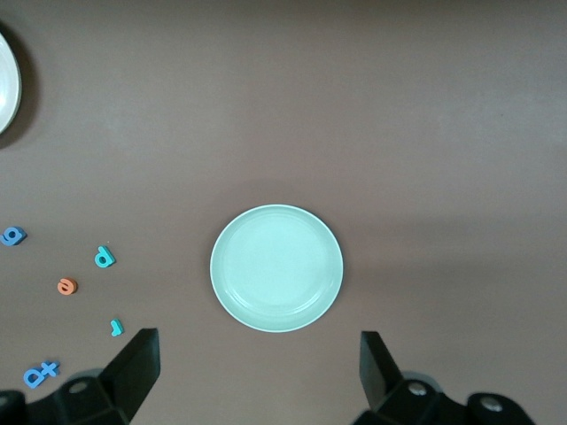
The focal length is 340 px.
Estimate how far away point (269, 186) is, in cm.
51.9
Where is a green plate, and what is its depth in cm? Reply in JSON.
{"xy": [276, 258], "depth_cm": 53.1}
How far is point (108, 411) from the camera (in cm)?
9.0
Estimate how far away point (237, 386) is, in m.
0.569
